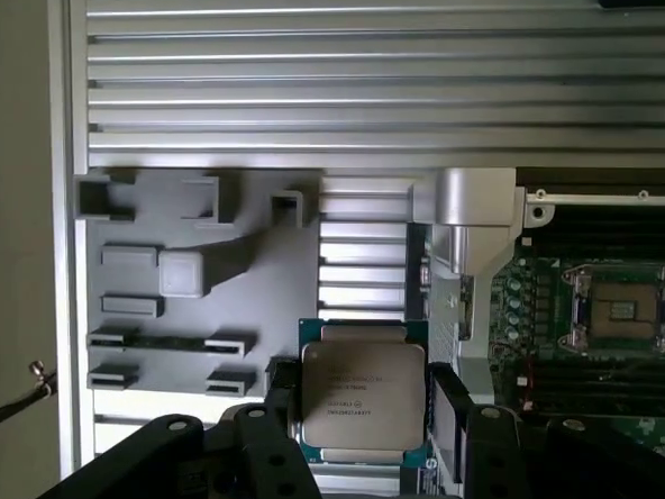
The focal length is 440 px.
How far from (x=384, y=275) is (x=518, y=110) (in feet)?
0.607

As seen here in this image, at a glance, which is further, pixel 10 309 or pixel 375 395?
pixel 10 309

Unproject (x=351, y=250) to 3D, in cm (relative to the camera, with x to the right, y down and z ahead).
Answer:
(1.6, 0.1, 39.6)

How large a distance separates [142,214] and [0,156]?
1.215 meters

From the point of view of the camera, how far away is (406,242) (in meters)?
0.382

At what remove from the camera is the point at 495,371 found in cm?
37.8

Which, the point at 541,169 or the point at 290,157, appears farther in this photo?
the point at 290,157

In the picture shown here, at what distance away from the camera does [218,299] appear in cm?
39.8

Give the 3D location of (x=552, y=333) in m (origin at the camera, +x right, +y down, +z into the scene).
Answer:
(0.185, 0.070, 0.372)

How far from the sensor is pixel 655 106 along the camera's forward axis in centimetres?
38.0

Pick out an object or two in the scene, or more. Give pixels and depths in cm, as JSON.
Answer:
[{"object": "cpu", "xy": [362, 396], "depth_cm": 13.8}]

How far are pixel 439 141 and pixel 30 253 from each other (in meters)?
1.333

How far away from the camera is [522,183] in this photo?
0.222 meters

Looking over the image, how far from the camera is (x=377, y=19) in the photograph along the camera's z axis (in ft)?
1.261

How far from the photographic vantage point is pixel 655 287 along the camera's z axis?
0.363 meters

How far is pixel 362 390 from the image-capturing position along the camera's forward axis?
0.139 m

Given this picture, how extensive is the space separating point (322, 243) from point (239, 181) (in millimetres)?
92

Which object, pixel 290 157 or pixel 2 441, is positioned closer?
pixel 290 157
